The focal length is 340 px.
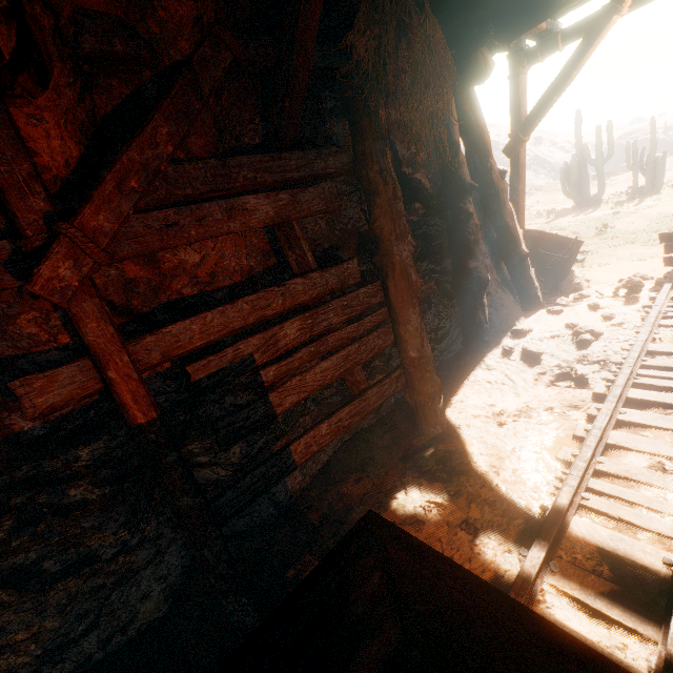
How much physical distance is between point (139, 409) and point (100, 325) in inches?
21.1

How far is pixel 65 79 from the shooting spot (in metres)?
1.73

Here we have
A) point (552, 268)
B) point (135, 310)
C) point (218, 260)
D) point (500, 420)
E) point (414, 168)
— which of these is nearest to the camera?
point (135, 310)

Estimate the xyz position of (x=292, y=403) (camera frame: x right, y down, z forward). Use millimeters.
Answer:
(-380, 581, 2930)

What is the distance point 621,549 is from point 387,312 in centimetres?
259

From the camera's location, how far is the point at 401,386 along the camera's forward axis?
383cm

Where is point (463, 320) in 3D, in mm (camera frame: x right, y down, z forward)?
(1968, -253, 5227)

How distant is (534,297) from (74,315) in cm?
682

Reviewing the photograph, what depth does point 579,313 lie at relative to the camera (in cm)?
568

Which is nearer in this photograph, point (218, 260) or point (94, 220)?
point (94, 220)

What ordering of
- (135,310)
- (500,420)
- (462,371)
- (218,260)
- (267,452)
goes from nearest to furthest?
1. (135,310)
2. (218,260)
3. (267,452)
4. (500,420)
5. (462,371)

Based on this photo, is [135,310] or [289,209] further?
[289,209]

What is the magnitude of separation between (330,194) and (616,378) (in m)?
3.80

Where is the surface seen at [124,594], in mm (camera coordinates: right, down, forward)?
(-1761, 2146, 2797)

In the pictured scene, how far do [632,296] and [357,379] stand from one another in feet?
19.4

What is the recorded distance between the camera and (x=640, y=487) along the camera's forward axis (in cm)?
270

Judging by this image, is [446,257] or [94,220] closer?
[94,220]

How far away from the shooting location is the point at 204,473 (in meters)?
3.24

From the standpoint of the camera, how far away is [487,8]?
10.8 ft

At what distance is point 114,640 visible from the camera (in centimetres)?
278

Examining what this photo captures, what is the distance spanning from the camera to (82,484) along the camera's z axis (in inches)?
97.2

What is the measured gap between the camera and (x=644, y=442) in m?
3.07

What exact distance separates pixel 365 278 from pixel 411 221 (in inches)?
44.9
